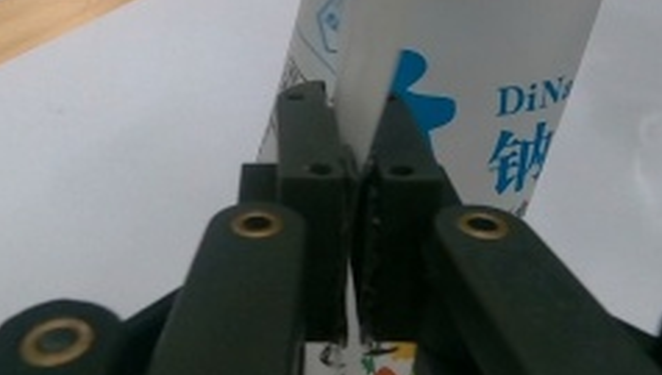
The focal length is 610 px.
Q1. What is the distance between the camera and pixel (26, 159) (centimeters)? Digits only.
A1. 24.8

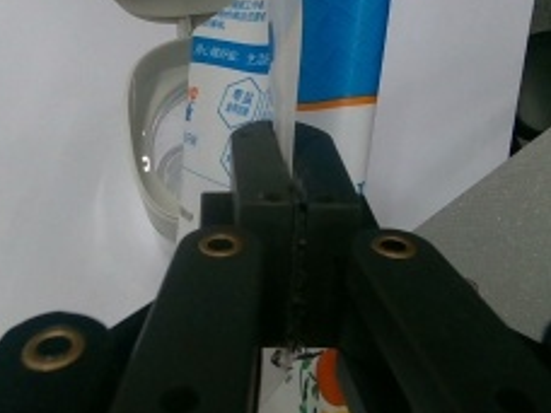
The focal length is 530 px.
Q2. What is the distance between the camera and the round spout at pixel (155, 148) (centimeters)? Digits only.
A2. 19.6

